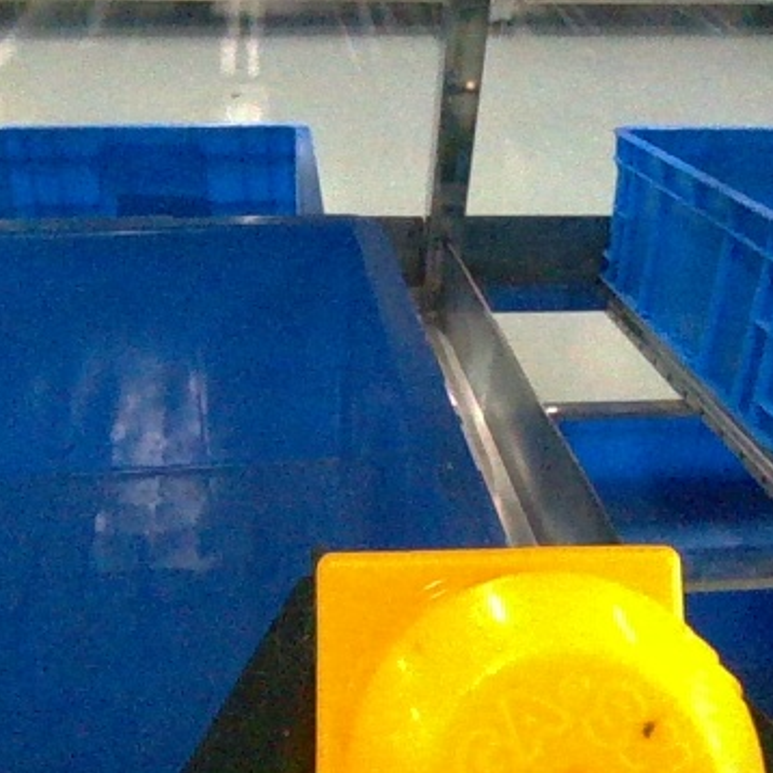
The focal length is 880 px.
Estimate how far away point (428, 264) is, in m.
0.97
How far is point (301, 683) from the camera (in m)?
0.07
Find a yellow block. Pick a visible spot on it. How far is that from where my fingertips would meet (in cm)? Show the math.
Where the fingertips would meet: at (454, 615), depth ≈ 10.0 cm
Yellow block: at (536, 743), depth ≈ 6.0 cm
Forward = object depth - fingertip depth = 6.0 - 10.0 = -4.0 cm
Right of the fingertips ≈ 0.2 cm
Down from the fingertips ≈ 0.0 cm
Straight-line distance = √(forward² + right² + down²) = √((-4.0)² + 0.2² + 0.0²) = 4.0 cm
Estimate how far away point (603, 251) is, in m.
1.00
